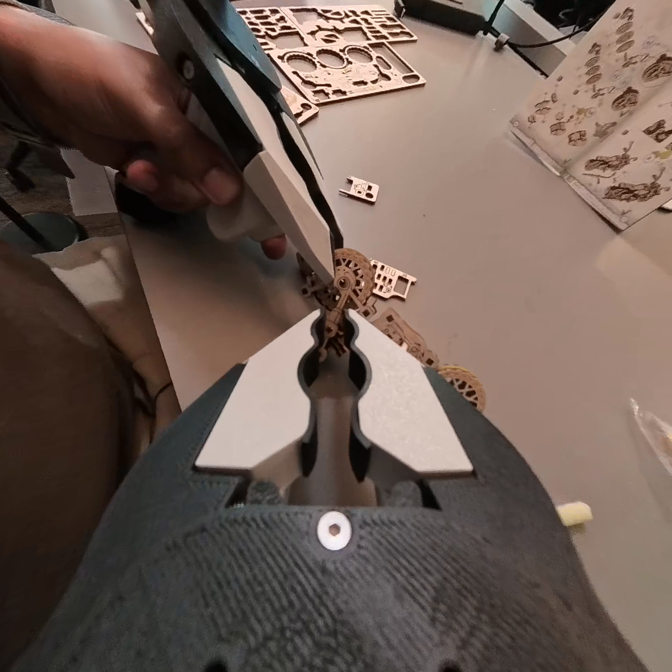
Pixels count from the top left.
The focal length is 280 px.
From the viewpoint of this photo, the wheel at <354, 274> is 0.153 meters away.
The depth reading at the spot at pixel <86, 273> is 0.265 meters.
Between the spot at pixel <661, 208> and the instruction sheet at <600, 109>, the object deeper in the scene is the spot at pixel <661, 208>.
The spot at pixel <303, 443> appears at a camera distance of 0.069 meters.
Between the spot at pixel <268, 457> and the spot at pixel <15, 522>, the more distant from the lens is the spot at pixel <15, 522>.
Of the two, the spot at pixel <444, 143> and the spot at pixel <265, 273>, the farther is the spot at pixel <444, 143>.
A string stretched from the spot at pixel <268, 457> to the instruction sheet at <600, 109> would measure 0.438 meters.
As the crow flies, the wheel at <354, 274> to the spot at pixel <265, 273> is 0.076 meters.
